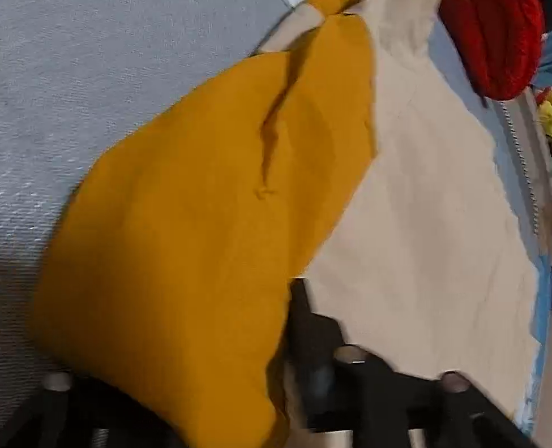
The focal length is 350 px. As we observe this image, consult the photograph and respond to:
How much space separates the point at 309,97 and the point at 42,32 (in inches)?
4.72

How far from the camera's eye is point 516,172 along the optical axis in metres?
0.988

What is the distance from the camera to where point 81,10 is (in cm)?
11.8

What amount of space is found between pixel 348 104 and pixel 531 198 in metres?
1.517

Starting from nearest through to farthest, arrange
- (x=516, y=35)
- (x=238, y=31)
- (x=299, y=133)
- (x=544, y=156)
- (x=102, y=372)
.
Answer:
(x=102, y=372), (x=299, y=133), (x=238, y=31), (x=516, y=35), (x=544, y=156)

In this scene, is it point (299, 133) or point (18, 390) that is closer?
point (18, 390)

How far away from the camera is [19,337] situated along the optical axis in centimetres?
9.0

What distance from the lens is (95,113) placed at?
122mm

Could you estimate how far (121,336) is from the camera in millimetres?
74

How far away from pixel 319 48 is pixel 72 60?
11.7 centimetres

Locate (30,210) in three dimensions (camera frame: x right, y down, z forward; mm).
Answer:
(-85, -3, 101)

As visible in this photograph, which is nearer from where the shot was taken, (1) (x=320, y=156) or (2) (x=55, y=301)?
(2) (x=55, y=301)

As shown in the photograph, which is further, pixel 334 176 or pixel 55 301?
pixel 334 176

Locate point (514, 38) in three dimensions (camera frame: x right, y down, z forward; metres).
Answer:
(0.515, -0.379, 0.540)

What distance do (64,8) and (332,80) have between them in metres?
0.131

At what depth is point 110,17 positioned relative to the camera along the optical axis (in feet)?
0.422

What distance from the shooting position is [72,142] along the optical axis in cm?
11.5

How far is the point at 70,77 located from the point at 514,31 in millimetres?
796

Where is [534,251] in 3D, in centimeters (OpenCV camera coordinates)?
(95.4, 12.0, 104.0)

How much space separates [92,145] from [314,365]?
11.1 cm

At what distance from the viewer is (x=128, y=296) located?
0.078m

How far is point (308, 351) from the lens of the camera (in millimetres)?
94

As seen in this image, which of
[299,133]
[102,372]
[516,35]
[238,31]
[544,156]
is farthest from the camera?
[544,156]
